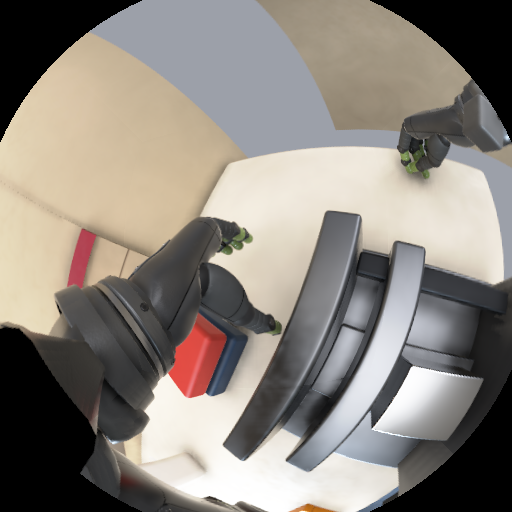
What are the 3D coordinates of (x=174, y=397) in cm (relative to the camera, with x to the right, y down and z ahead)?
(-20.9, 36.3, 28.8)

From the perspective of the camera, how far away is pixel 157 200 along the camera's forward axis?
0.36m

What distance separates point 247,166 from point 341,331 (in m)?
0.43

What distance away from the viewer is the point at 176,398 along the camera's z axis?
11.17 inches

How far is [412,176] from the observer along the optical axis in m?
0.17

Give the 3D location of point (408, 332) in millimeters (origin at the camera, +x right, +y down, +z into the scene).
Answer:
(102, 51, 72)

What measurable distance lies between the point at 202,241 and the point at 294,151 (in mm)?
350

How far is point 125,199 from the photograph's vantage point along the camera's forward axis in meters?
0.30

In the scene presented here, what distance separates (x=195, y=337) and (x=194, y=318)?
142 millimetres

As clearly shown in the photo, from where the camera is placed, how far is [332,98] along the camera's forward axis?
103.8 cm

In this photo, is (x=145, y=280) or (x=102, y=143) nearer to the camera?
(x=145, y=280)

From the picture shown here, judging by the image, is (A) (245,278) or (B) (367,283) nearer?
(B) (367,283)

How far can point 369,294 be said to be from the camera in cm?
15.3

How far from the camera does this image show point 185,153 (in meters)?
0.38

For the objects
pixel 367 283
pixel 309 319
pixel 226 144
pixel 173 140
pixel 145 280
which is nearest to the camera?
pixel 145 280

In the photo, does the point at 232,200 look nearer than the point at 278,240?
No

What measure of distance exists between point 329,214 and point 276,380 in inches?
4.89

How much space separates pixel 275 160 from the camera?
0.36 m

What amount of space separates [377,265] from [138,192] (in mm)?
461

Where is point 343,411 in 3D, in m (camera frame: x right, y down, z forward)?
(0.063, 0.112, 0.073)

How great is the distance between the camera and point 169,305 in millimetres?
67

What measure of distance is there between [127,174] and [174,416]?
0.63 metres

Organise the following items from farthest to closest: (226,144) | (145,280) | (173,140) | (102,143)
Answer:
(226,144) → (173,140) → (102,143) → (145,280)
